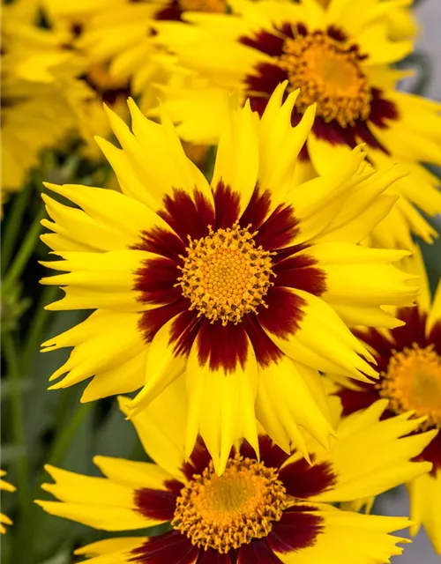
Operator: Pick the farther one: point (x=176, y=98) or point (x=196, y=405).
Robot: point (x=176, y=98)
Operator: depth from camera for the flower center disc at (x=230, y=505)
Report lengths in inches.
Robot: 5.9
Operator: Let me know whether point (x=183, y=103) is farther from the camera than 10 inches.
Robot: No.
